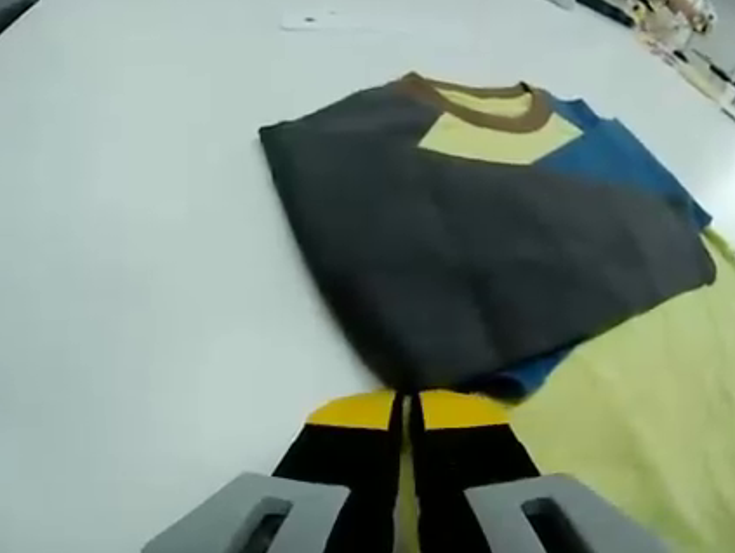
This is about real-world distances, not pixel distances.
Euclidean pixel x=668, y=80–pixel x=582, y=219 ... 795 mm
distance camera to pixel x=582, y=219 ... 193 mm
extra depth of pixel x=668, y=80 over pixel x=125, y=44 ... 323 mm
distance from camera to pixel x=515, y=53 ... 344 mm
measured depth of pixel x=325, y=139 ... 190 mm
